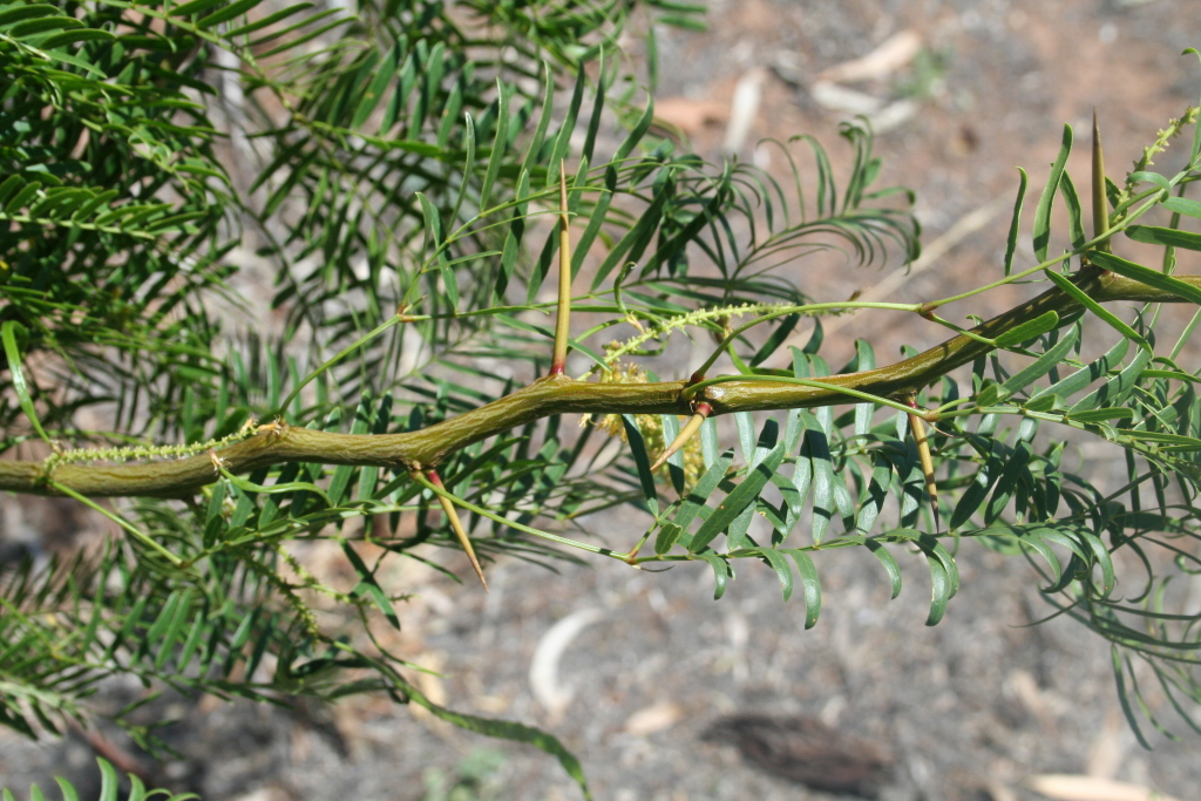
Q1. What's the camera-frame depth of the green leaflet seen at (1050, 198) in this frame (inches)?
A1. 10.2 inches.

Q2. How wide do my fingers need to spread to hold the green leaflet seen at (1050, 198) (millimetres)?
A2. 3 millimetres.

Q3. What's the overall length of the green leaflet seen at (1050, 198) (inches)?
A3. 1.3 inches.

